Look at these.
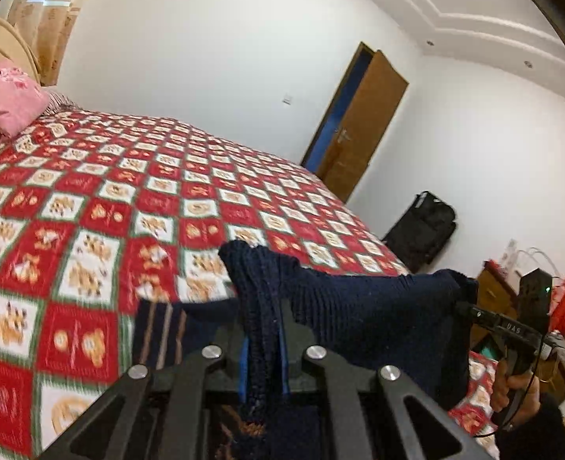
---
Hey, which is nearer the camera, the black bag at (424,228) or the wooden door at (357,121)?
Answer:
The black bag.
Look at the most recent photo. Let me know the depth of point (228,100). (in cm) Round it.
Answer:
187 cm.
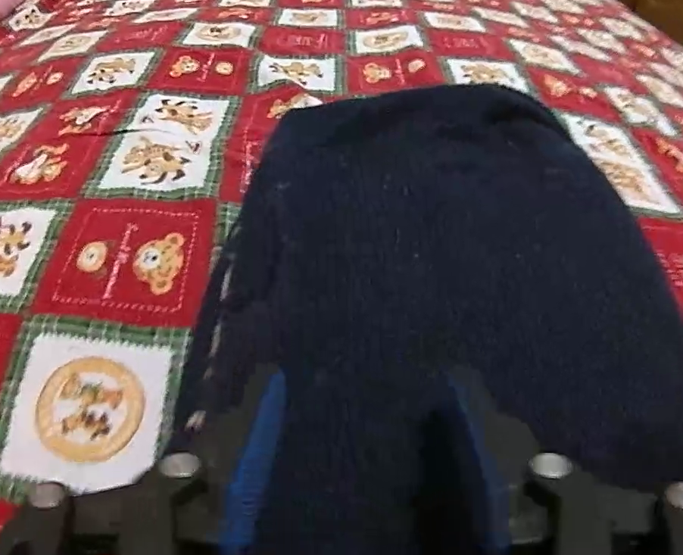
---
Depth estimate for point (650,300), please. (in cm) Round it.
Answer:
16 cm.
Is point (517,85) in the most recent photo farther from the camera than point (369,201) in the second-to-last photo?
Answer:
No.
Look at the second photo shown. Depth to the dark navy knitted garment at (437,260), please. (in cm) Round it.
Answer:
17 cm.
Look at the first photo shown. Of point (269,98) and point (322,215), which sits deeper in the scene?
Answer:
Point (269,98).
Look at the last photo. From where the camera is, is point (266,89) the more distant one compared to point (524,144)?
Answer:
Yes.
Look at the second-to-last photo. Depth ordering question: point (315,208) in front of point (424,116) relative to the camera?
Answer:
Yes.
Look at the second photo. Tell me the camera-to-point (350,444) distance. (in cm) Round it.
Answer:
12 cm.
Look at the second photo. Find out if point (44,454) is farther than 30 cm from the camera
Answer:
No.
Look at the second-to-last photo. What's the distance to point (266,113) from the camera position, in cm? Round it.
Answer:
209 cm.
